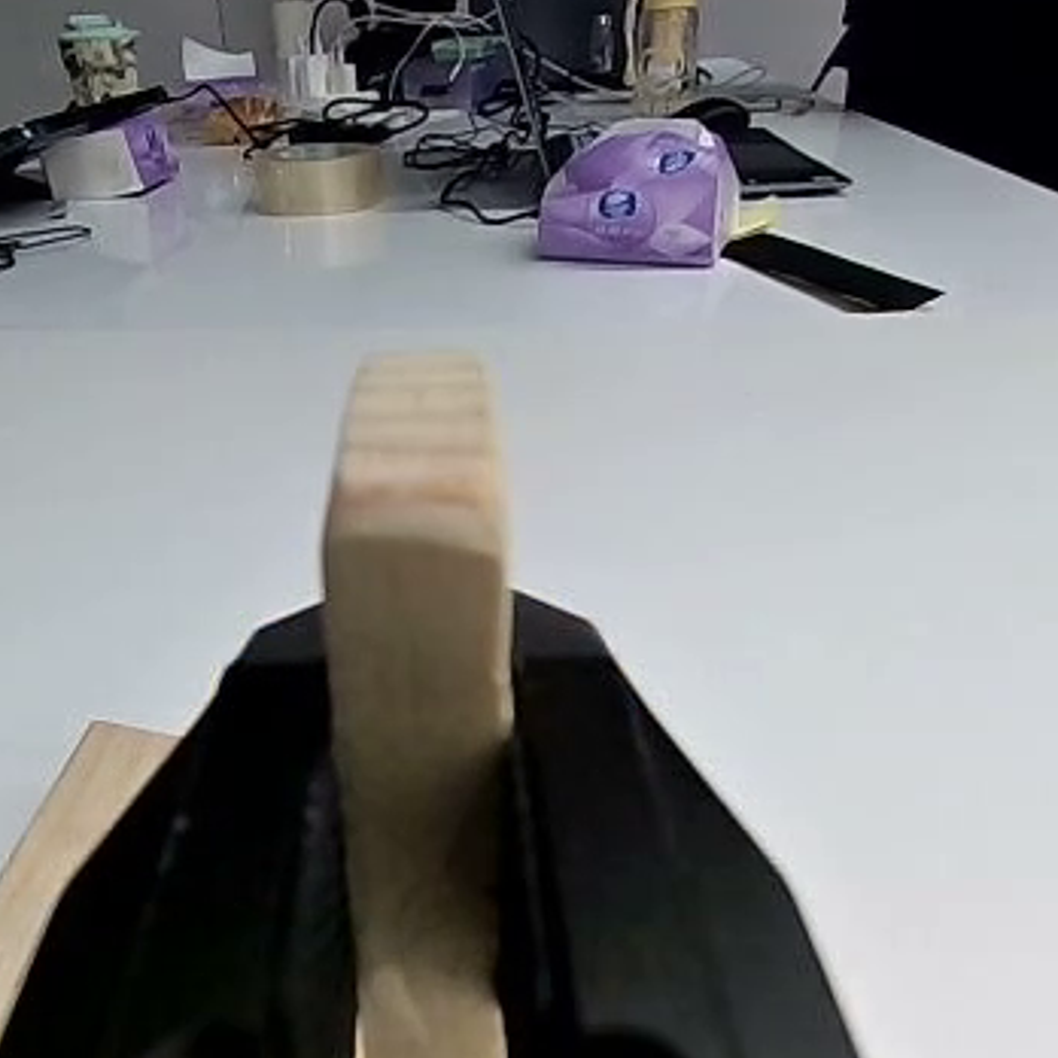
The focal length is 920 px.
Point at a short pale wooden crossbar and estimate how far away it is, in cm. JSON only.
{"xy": [414, 518], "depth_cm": 6.2}
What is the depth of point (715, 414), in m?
0.349
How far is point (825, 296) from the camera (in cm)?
46.1
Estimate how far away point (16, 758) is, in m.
0.214
